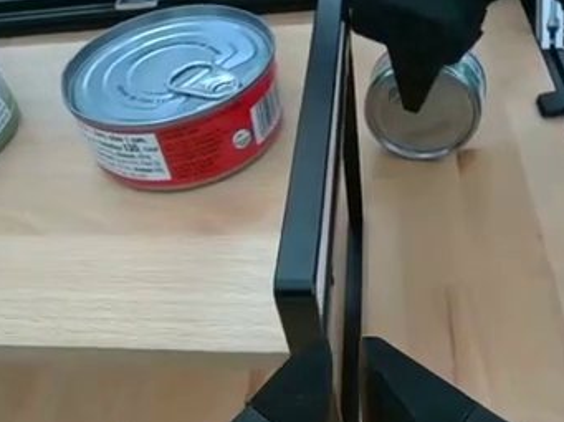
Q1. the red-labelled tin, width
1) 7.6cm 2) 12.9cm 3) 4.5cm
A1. 1

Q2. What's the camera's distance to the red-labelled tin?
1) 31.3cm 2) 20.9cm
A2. 2

